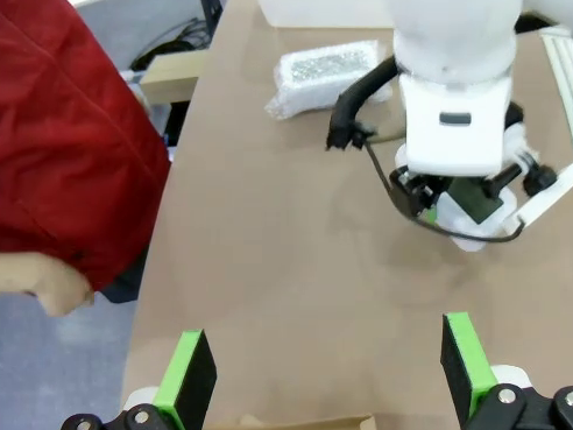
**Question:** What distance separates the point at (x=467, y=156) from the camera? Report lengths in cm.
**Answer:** 25.7 centimeters.

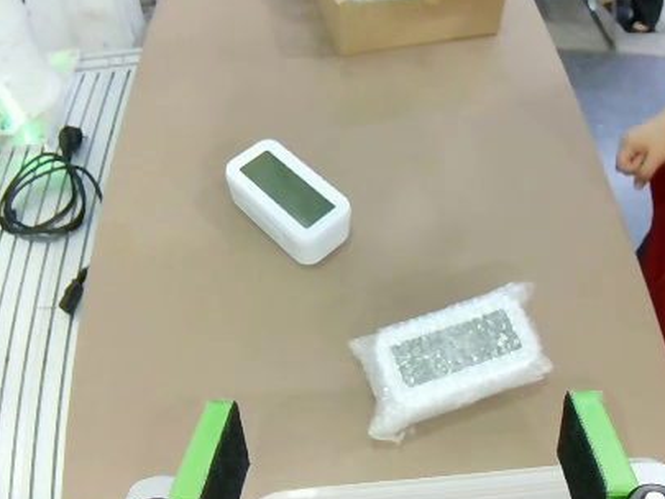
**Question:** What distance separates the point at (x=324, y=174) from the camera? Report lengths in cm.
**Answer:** 67.2 centimeters.

